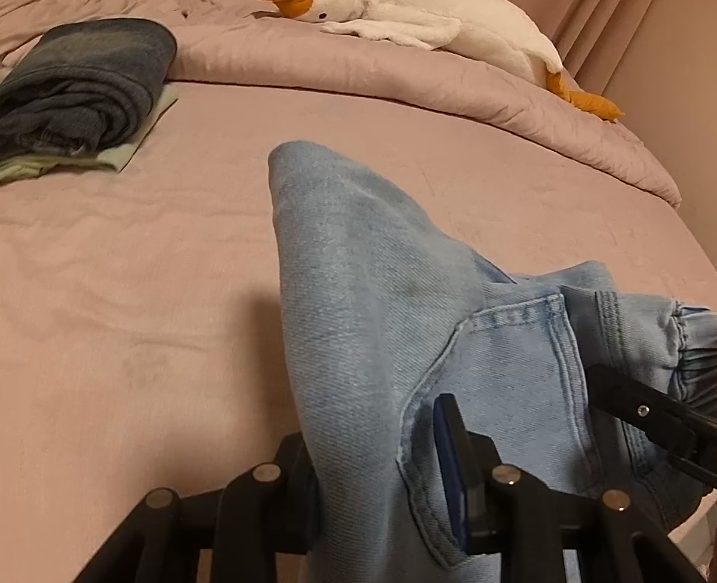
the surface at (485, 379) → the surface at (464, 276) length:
44 millimetres
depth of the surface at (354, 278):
105 millimetres
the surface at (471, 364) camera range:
142 millimetres
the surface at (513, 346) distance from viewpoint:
152 millimetres
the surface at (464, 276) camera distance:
149 millimetres
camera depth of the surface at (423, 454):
114 millimetres
